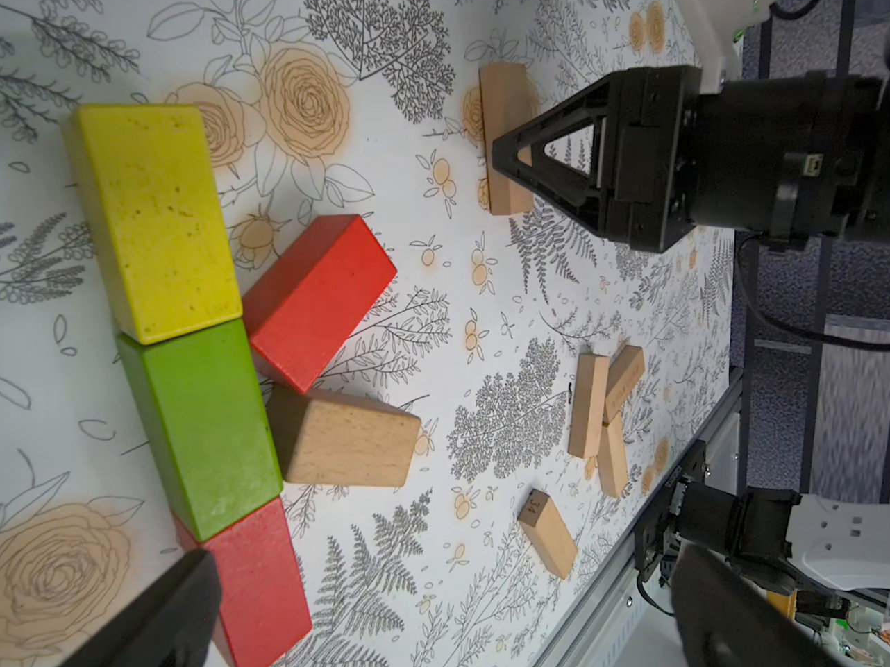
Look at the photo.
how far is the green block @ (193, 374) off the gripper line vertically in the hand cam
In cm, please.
up: 0.8
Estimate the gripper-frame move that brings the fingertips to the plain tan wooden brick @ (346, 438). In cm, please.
left: 3.6, down: 3.7, forward: 7.7
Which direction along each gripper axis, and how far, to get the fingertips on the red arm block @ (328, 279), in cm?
left: 3.9, up: 2.0, forward: 9.1
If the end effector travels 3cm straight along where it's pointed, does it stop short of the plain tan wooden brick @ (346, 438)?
yes
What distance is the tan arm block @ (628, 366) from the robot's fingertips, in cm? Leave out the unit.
34.9
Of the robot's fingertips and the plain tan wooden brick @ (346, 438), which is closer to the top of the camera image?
the plain tan wooden brick @ (346, 438)
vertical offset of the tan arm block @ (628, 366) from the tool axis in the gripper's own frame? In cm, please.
down: 13.9
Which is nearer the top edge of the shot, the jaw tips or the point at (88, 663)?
the jaw tips
